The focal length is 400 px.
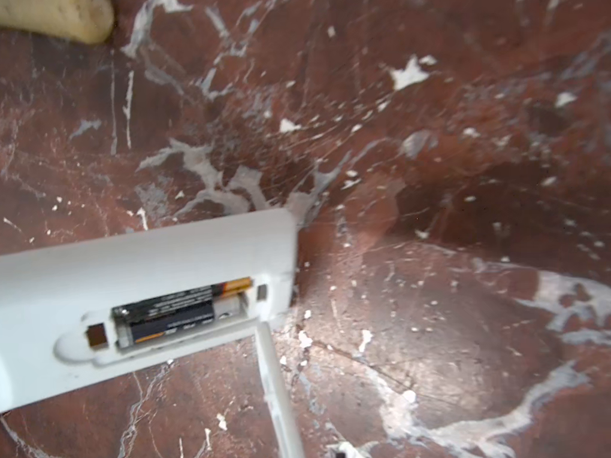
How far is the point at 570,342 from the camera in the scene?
0.144 meters

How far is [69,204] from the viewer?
21.7 centimetres

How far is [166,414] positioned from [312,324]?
105 mm

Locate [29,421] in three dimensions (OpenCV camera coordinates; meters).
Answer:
(-0.180, 0.118, 0.261)

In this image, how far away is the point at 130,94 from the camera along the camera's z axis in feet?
0.634

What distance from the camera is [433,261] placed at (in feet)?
0.515

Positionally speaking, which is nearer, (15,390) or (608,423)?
(15,390)

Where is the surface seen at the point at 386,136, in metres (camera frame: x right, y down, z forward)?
(0.031, -0.032, 0.157)

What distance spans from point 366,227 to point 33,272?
0.370ft

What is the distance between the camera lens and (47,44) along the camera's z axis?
0.673 ft

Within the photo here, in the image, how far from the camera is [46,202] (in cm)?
22.3

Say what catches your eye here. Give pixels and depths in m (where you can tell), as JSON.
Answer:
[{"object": "batteries", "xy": [170, 314], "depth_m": 0.137}, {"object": "white cover", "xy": [282, 414]}]

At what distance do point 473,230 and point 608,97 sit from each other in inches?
2.22

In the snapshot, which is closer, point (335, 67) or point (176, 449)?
point (335, 67)

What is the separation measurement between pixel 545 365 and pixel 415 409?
54 millimetres

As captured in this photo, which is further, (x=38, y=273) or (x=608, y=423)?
(x=608, y=423)

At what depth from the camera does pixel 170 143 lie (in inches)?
7.47

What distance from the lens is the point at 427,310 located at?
0.160m
